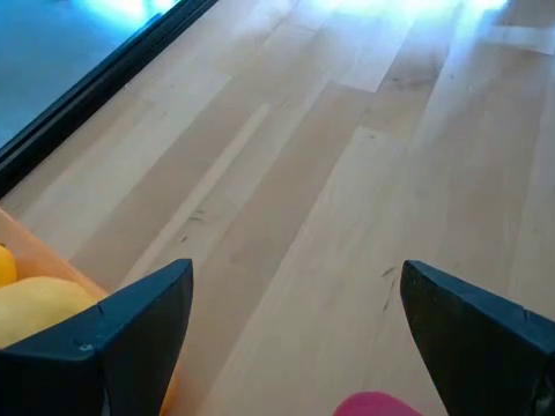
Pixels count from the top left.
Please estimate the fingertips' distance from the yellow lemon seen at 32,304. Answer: About 16.6 centimetres
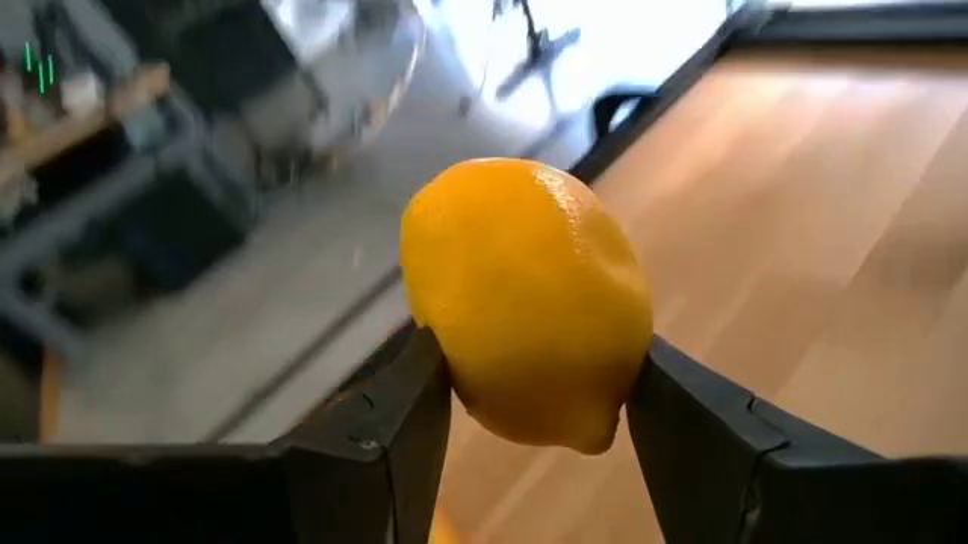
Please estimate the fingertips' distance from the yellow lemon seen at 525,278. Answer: About 2.7 centimetres
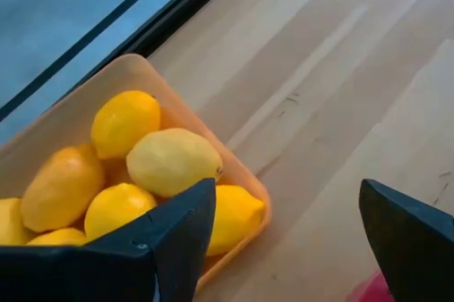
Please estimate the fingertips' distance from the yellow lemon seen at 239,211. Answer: About 10.6 centimetres
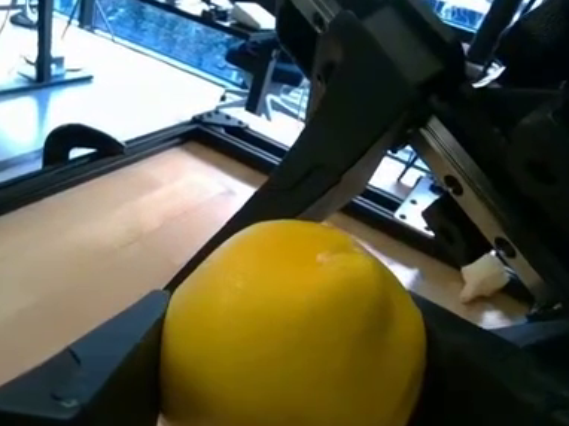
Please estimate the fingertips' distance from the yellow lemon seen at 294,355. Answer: About 3.4 centimetres
